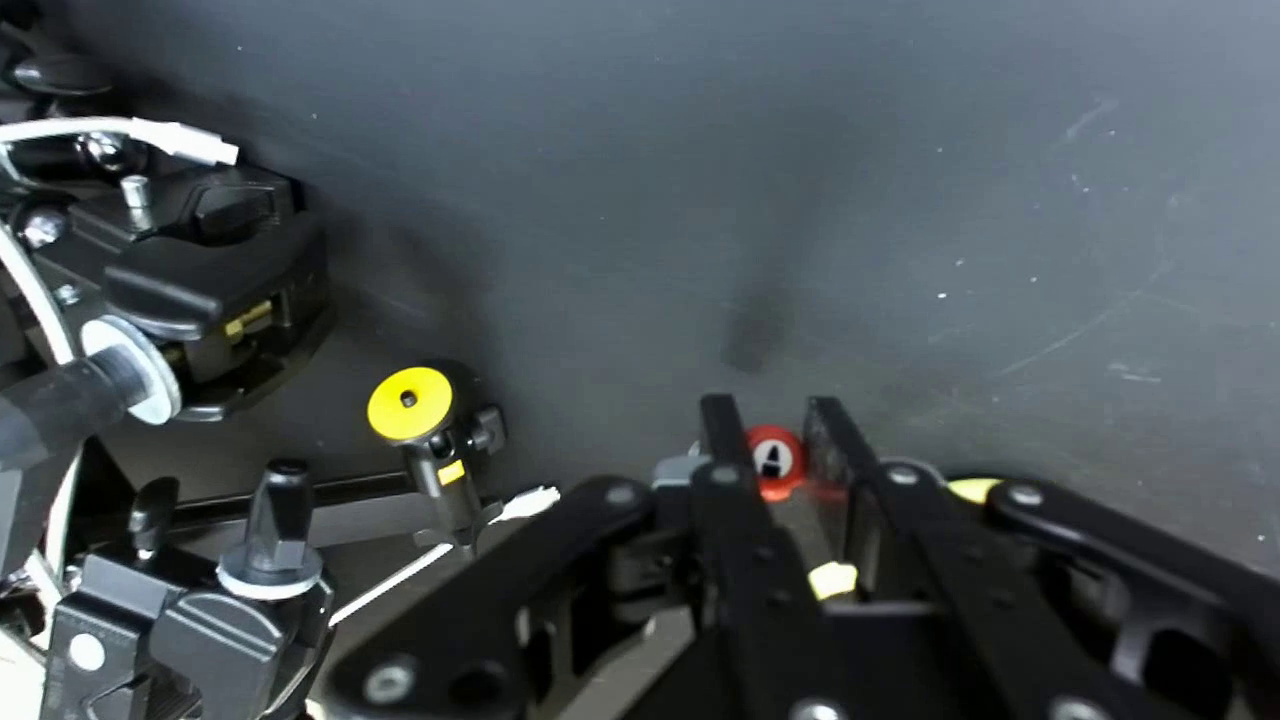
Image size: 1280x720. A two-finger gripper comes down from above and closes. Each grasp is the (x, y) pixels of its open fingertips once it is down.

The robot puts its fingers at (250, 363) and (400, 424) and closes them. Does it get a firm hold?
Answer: No

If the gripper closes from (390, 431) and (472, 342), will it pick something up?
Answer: No

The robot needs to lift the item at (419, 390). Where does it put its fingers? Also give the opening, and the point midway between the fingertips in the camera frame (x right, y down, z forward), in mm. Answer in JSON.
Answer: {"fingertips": [[346, 364], [513, 408]], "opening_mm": 75, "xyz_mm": [-90, 9, 307]}

